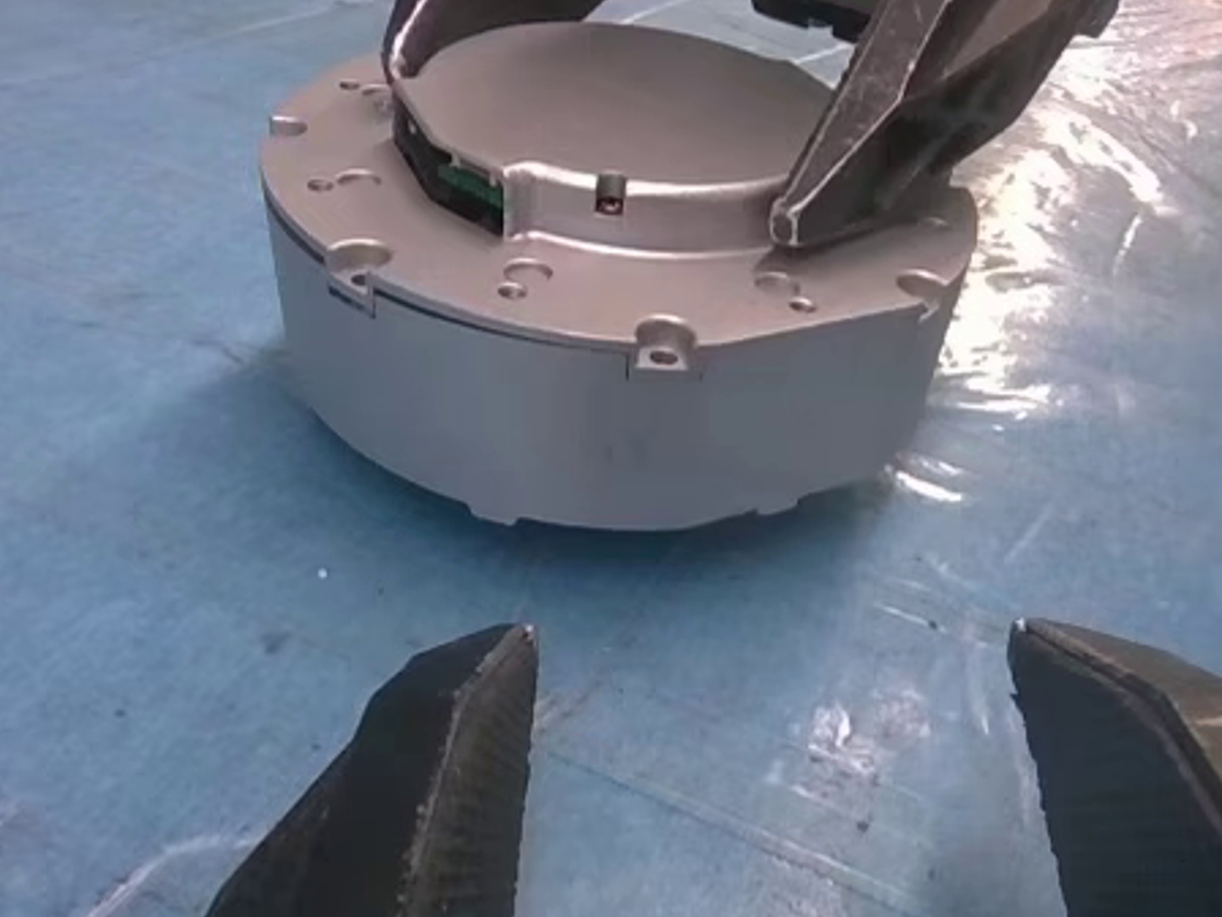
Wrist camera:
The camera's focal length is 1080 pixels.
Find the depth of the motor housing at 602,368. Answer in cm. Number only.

10.9

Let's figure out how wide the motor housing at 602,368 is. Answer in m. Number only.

0.079

